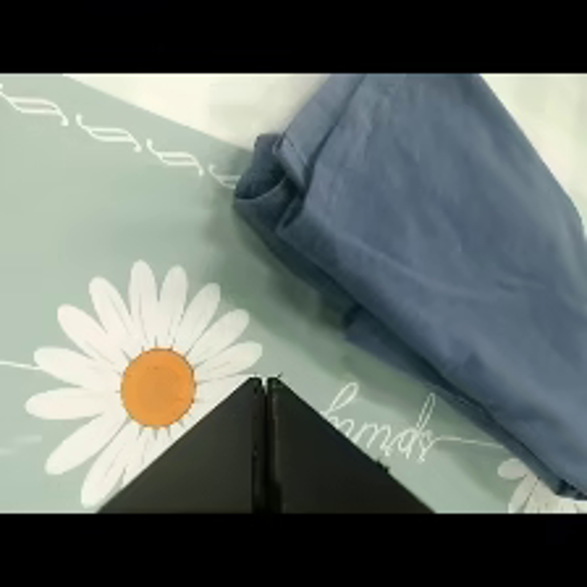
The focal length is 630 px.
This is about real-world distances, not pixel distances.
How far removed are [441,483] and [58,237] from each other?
273 millimetres

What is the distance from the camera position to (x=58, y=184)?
278 mm

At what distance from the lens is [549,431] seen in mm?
409

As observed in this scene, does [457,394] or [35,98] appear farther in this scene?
[457,394]

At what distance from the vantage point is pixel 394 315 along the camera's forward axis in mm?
355

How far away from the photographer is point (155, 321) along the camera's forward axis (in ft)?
0.975

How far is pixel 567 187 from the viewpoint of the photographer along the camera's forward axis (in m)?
0.492

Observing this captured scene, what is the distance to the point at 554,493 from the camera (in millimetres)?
456

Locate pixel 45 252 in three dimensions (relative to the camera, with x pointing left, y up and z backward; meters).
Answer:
(0.098, 0.022, -0.272)

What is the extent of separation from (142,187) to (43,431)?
0.392 ft

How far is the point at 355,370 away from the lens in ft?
1.189

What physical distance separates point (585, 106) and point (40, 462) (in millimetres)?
489

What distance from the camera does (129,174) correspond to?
29.6 cm

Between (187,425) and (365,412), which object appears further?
(365,412)

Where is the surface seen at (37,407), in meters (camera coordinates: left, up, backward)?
(0.099, -0.044, -0.265)

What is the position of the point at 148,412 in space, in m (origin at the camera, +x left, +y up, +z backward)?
(0.058, -0.051, -0.292)

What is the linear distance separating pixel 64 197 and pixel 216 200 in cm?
7.6

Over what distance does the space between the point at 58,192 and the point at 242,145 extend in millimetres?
102

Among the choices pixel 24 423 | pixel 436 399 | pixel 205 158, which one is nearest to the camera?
pixel 24 423

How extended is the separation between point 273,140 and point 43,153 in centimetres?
12.3

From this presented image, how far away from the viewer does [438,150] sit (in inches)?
15.47

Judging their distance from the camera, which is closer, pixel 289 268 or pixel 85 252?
pixel 85 252

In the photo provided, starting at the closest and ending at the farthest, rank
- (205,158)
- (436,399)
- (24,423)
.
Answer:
(24,423) → (205,158) → (436,399)
